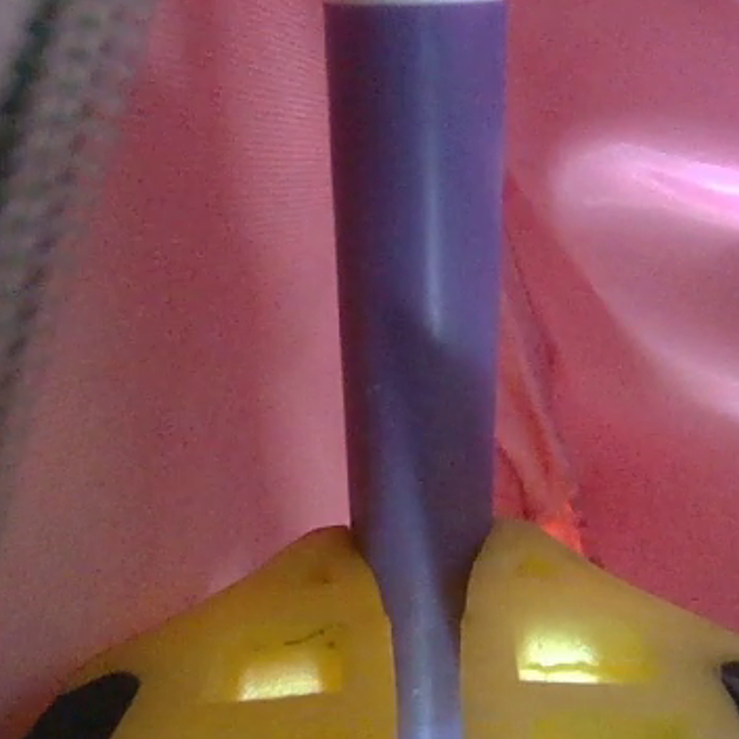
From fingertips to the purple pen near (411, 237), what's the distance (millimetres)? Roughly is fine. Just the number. 43
